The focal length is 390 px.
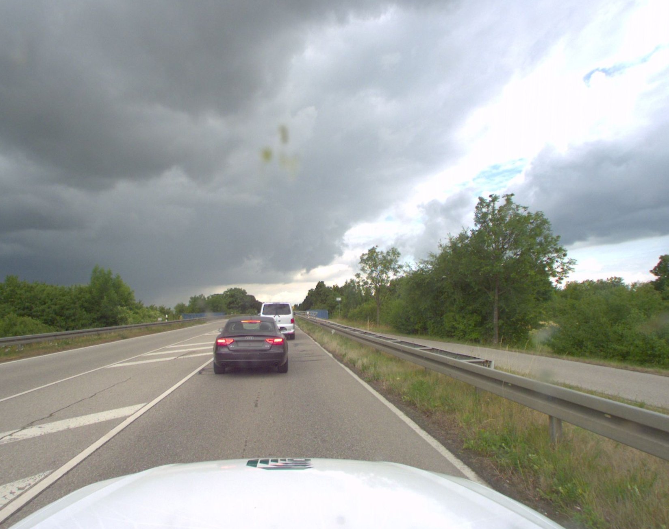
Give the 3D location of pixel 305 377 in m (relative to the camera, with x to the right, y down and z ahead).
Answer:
(-0.72, 2.60, 8.96)

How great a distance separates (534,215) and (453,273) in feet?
13.3

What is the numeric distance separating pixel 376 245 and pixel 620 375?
970 inches

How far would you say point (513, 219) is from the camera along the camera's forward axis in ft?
51.0

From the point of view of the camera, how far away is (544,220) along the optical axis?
16209 millimetres

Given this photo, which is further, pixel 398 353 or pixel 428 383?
pixel 398 353

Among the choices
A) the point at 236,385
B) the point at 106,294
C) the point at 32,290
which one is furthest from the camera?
the point at 106,294

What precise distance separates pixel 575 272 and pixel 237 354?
43.4 ft

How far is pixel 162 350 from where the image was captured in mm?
14785

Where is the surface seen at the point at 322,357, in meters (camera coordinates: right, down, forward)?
(-0.45, 2.97, 12.51)

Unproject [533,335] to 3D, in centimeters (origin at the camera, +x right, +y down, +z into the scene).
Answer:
(830, 310, 1825)

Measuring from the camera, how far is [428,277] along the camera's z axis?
20635 mm

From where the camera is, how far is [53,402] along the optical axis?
5943 millimetres

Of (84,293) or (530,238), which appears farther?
(84,293)

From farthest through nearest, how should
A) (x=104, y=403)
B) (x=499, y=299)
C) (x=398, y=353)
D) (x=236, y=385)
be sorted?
1. (x=499, y=299)
2. (x=398, y=353)
3. (x=236, y=385)
4. (x=104, y=403)

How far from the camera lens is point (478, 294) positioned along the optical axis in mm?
18617

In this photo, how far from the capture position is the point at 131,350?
48.4 ft

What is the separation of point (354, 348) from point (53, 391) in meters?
8.69

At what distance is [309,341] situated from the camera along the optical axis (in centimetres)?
1923

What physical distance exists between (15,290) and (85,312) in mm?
4686

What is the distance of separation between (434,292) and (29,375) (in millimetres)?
17897

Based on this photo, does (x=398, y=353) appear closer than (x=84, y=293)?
Yes

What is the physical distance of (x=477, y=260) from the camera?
1623 cm
